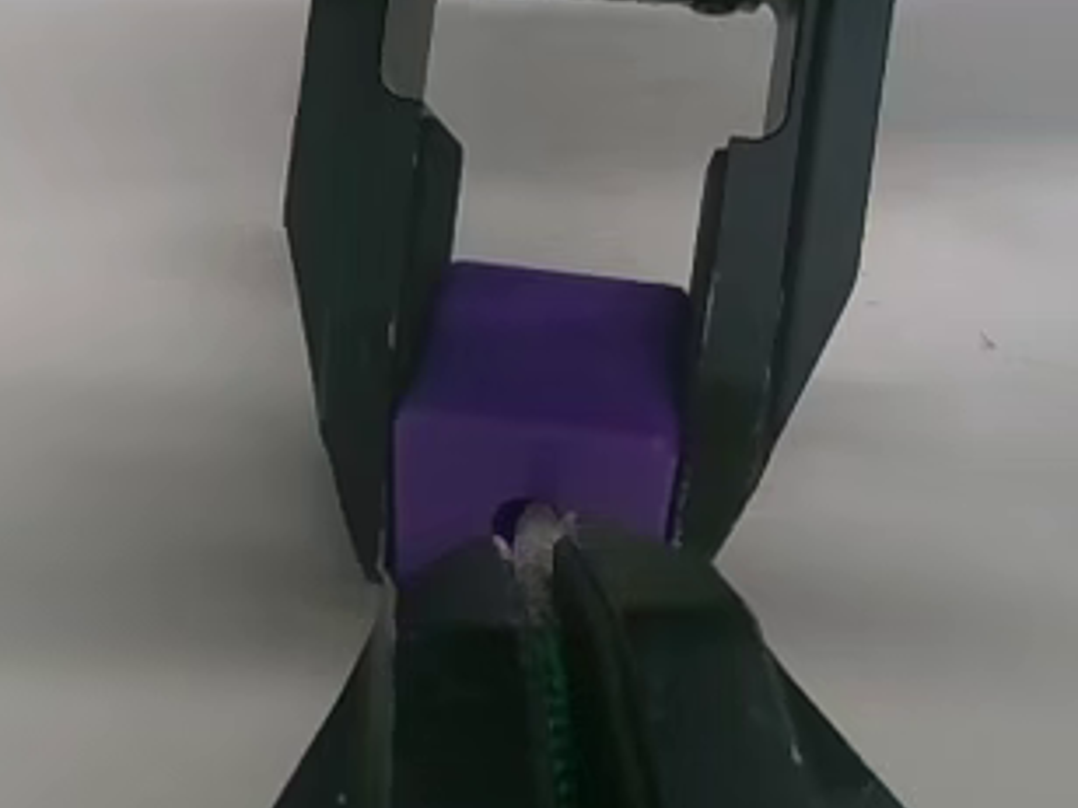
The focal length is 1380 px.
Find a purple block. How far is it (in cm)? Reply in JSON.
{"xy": [540, 400], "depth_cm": 13.1}
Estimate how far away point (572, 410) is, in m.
0.130
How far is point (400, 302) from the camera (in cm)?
13.3
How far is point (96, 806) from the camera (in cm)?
13.2
